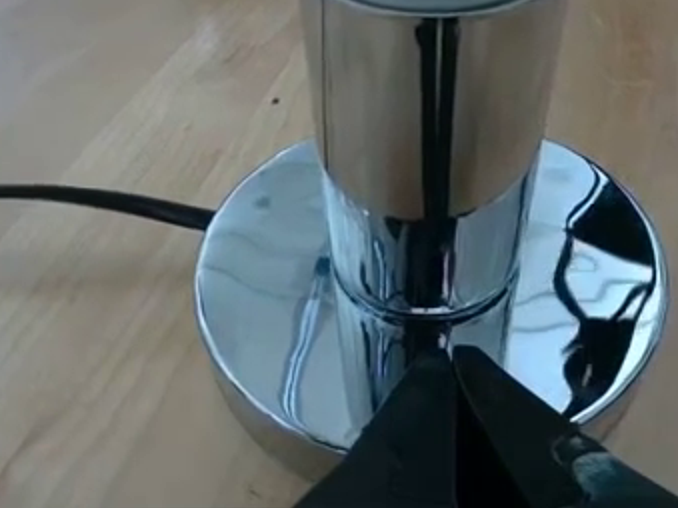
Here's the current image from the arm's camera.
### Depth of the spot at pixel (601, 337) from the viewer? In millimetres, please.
Approximately 119 mm.

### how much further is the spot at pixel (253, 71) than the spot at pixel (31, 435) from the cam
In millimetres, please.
by 103 mm

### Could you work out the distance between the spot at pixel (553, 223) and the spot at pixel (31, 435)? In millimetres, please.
My estimate is 117 mm.

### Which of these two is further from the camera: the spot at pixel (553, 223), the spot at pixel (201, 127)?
The spot at pixel (201, 127).

